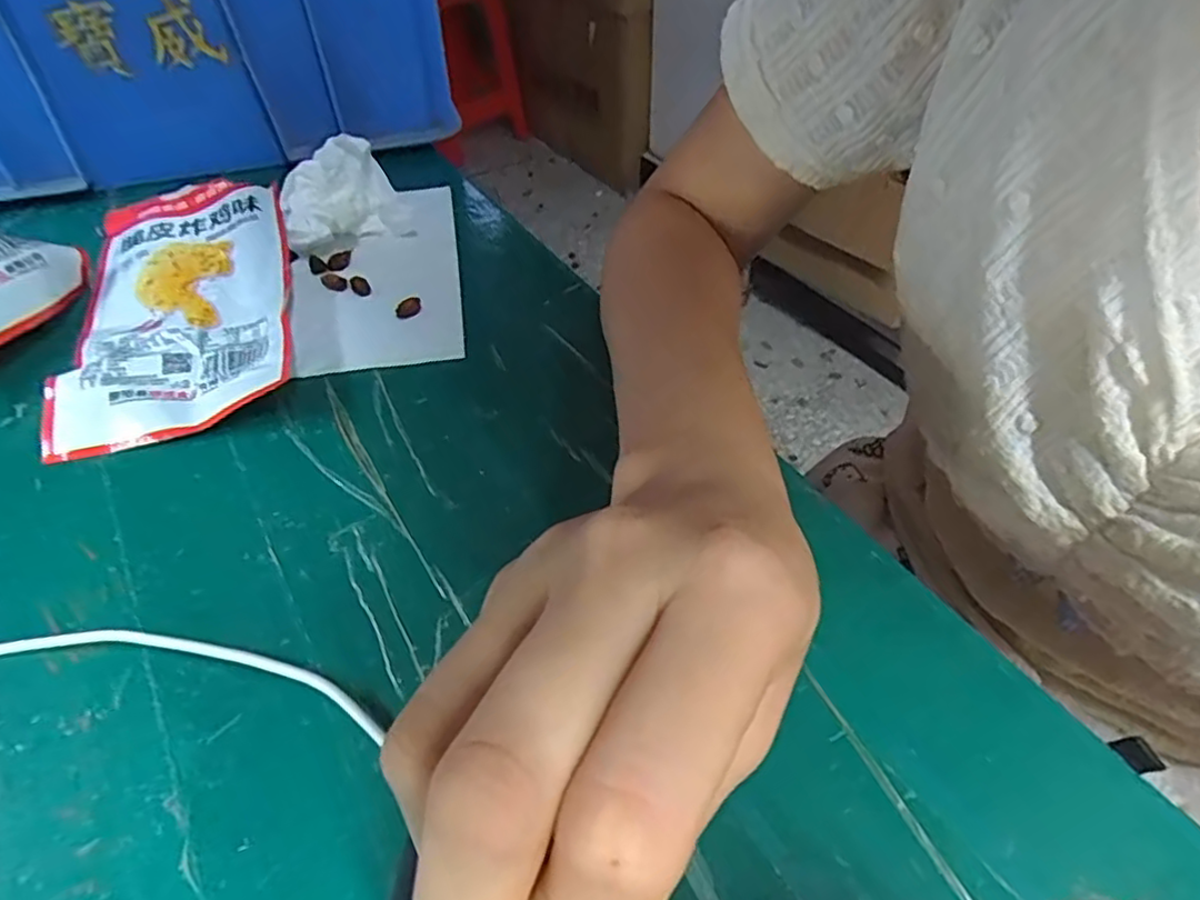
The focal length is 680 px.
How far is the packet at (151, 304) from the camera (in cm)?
33.9
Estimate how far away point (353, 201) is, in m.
0.36
